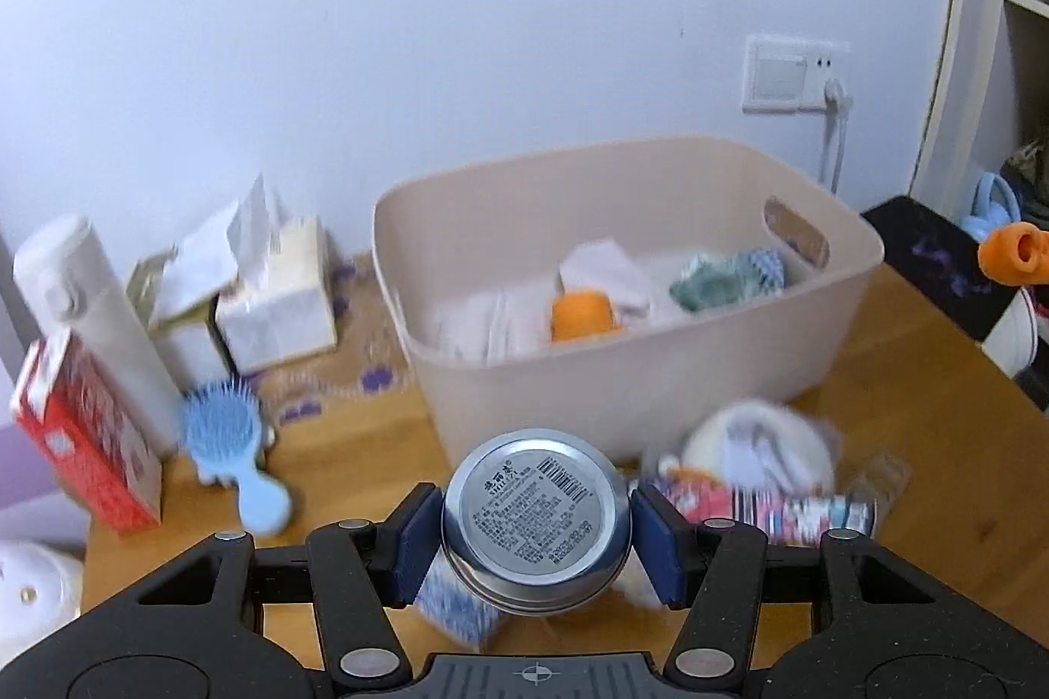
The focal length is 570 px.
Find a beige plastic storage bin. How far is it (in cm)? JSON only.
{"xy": [616, 380], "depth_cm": 26.1}
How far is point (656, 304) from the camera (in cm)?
35.2
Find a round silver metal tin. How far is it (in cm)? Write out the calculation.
Pixel: (537, 518)
Endpoints: (441, 522), (631, 522)
Size in the image = 631 - 441 = 190 px
Physical size ≈ 4.3 cm
Depth = focal length · physical size / size in the image = 570 · 4.3 / 190 = 12.9 cm
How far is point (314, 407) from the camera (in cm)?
37.8
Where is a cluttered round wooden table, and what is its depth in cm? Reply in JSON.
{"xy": [944, 442], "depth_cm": 32.9}
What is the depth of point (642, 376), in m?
0.264
